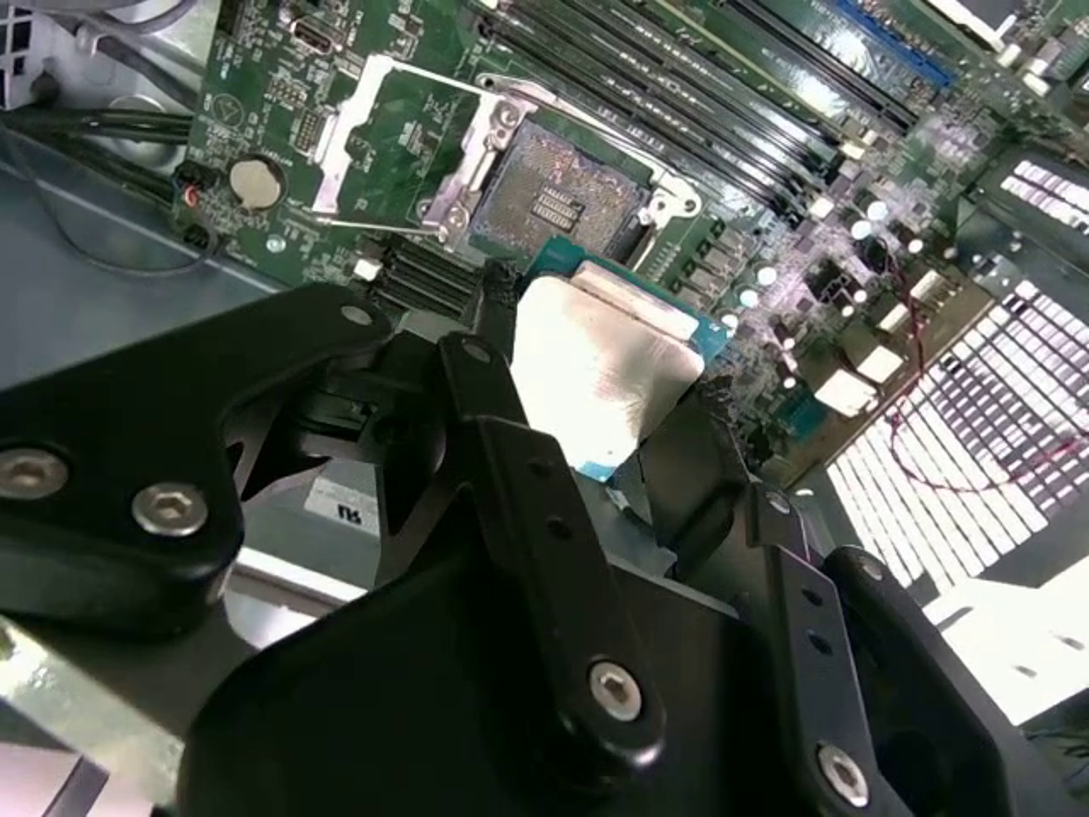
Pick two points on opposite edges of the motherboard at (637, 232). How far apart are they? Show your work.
Physical size ~ 31.6 cm
Endpoints: (216, 232), (955, 232)
Apparent size = 955 - 216 = 739 px
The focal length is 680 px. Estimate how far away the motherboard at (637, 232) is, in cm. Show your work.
Depth = focal length * physical size / apparent size = 680 * 31.6 / 739 = 29.1 cm
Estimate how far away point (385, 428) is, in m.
0.11
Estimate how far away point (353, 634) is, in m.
0.06
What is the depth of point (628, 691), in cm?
6.2
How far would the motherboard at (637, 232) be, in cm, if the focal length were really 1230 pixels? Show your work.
Depth = focal length * physical size / apparent size = 1230 * 31.6 / 739 = 52.6 cm
